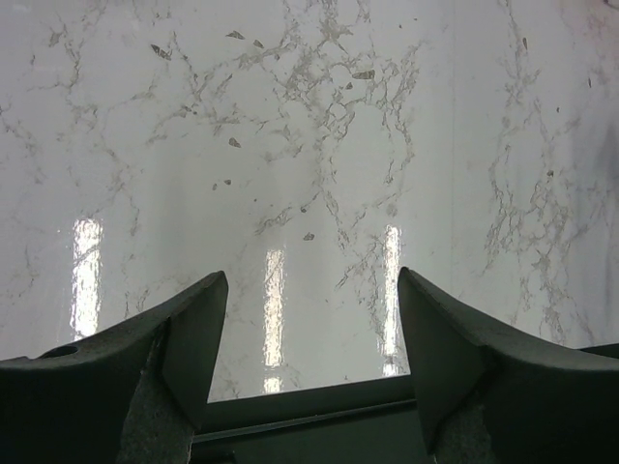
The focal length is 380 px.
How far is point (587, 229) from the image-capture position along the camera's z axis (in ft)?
1.65

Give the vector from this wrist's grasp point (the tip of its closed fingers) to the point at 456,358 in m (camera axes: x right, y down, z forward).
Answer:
(0.035, 0.011, -0.061)

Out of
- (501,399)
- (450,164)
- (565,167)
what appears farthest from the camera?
(565,167)

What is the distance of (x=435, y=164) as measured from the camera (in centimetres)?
40.1

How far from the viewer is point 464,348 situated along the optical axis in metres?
0.08

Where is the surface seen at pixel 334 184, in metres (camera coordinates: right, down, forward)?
(0.018, -0.046, 0.354)

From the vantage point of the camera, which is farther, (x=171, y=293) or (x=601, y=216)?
(x=601, y=216)

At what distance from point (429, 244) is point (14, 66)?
37.8cm

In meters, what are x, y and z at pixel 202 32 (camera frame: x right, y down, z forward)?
(-0.092, -0.165, 0.307)

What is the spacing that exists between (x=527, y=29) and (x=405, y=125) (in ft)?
0.75

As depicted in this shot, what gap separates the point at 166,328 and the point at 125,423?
0.02 metres

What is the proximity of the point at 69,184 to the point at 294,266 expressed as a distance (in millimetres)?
185

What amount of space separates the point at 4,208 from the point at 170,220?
0.352 feet

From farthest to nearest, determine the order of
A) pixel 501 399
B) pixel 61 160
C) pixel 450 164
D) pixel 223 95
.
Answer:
1. pixel 450 164
2. pixel 223 95
3. pixel 61 160
4. pixel 501 399

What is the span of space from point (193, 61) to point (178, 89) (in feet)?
0.09

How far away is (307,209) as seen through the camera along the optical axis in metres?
0.34

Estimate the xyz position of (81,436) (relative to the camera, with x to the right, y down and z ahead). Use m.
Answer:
(-0.038, 0.033, 0.061)

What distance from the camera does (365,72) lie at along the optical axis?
0.37 metres

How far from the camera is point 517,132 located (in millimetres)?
451

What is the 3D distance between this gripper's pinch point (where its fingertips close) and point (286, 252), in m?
0.19

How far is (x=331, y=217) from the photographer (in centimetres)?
35.3

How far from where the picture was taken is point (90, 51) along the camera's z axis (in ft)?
0.90

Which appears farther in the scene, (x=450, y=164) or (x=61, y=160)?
(x=450, y=164)

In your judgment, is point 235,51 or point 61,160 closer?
point 61,160

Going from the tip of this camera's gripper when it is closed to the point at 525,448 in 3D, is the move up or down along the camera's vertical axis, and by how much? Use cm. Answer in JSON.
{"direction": "down", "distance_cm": 1.8}

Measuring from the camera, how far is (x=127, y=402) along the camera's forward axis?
71mm

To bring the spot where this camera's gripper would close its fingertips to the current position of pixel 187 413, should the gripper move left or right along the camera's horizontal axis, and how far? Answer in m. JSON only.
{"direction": "left", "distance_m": 0.033}
